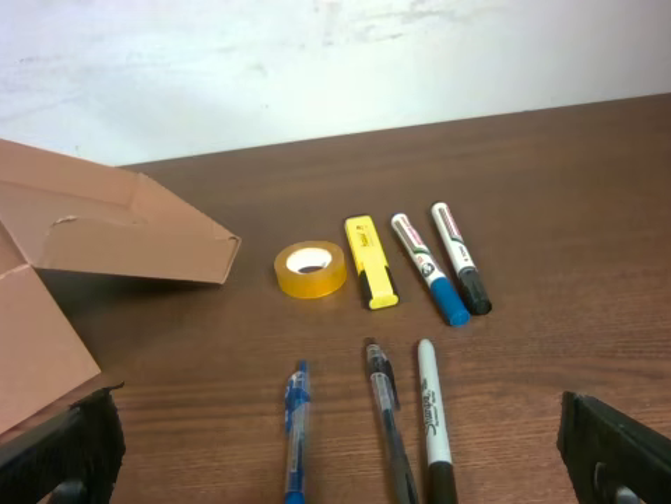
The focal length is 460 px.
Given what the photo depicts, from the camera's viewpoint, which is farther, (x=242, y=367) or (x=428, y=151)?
(x=428, y=151)

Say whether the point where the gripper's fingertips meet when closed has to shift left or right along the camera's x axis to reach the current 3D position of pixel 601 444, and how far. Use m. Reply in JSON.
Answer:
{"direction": "right", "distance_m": 0.046}

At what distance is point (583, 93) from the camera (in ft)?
1.910

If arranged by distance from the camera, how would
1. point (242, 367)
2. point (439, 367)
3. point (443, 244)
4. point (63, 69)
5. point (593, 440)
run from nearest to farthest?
point (593, 440) < point (439, 367) < point (242, 367) < point (443, 244) < point (63, 69)

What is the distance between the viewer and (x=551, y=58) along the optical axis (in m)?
0.553

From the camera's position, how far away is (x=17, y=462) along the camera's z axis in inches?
2.60

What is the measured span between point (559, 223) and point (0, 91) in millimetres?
653

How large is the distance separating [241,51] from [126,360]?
14.92 inches

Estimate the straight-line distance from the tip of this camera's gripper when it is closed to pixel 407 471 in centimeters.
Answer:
16.5

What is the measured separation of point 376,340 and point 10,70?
1.807 ft

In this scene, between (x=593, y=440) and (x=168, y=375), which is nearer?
(x=593, y=440)

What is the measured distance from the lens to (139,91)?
22.18 inches

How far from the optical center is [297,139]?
2.001ft

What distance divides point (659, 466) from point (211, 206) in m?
0.480

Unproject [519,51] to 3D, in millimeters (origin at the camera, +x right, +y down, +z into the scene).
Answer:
(226, -246, 547)

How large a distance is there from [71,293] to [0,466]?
15.40 inches

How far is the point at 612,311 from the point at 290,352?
22.6 cm

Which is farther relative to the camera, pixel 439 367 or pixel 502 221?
pixel 502 221

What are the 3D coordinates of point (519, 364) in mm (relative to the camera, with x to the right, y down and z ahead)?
(116, 71, 284)

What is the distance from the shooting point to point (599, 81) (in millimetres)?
574

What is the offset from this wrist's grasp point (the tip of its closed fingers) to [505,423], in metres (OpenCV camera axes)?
(0.094, 0.063, 0.159)

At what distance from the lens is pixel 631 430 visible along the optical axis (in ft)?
0.242

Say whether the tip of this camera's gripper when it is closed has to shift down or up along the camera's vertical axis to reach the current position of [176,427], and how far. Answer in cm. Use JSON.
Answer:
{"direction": "down", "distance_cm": 7.4}

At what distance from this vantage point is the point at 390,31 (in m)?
0.529

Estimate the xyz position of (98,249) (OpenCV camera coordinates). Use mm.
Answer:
(-154, -1, 298)

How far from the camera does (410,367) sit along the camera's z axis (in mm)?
293

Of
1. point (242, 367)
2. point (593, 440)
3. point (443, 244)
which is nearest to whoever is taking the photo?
point (593, 440)
